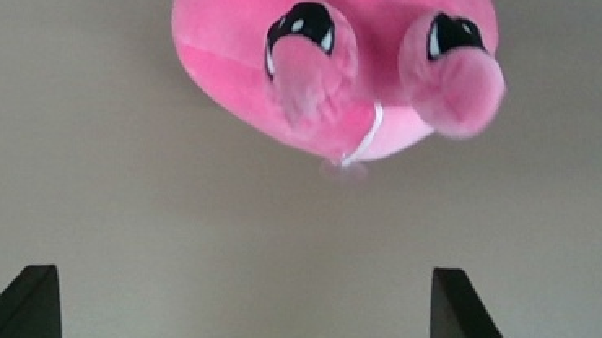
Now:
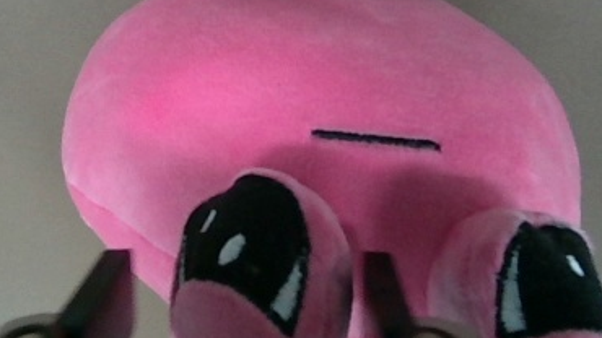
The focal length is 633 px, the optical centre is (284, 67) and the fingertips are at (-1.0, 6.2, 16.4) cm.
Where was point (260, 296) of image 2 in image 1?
[314, 39]
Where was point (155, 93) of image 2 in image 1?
out of view
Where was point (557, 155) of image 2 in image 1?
[473, 2]
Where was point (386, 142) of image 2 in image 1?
out of view
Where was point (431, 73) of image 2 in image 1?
out of view
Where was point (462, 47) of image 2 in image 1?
out of view
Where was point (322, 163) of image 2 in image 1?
[336, 5]
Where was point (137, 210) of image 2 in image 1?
[232, 45]
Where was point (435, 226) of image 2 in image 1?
[399, 26]
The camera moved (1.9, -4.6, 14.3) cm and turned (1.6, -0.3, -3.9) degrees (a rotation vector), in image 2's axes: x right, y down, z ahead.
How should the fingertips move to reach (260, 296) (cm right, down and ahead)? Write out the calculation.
In image 1: (314, 39)
Lens distortion: small
Corrected for the turn = (314, 39) rotated by (-1.6, 0.3, 3.9) degrees = (319, 59)
Parallax in y = 59 - 296 = -237 px
Pixels from centre = 59 - 67 = -8 px
Depth = (focal length * move down - pixels from centre * move ahead) / parallax = (633 * (-4.6) - (-8) * 14.3) / (-237) = (-2911.8 - (-114.4)) / (-237) = -2797.4 / (-237) = 11.8 cm
Right of the camera = (x - centre x) * depth / focal length = (260 - 284) * 11.8 / 633 = -0.4 cm
Down from the camera = (y - centre y) * depth / focal length = (296 - 67) * 11.8 / 633 = 4.3 cm
Offset = (right, down, depth) - fingertips = (-0.4, 4.3, 11.8) - (-1.0, 6.2, 16.4) = (0.6, -1.9, -4.6) cm
Between the fingers? no
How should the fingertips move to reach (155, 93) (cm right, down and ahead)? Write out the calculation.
In image 1: out of view, so can't triangulate
Estimated depth ~ 18.8 cm
Right of the camera = (x - centre x) * depth / focal length = (155 - 284) * 18.8 / 633 = -3.8 cm
Down from the camera = (y - centre y) * depth / focal length = (93 - 67) * 18.8 / 633 = 0.8 cm
Offset = (right, down, depth) - fingertips = (-3.8, 0.8, 18.8) - (-1.0, 6.2, 16.4) = (-2.8, -5.4, 2.4) cm
Between the fingers? no
